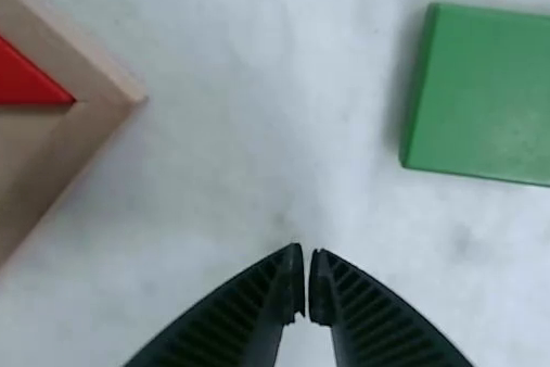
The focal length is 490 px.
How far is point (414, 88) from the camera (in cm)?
10.4
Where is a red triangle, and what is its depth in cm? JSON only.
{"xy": [3, 78], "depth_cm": 10.8}
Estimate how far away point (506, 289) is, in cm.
13.1
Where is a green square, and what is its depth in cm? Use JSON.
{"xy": [502, 78], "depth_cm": 10.1}
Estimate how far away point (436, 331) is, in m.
0.094
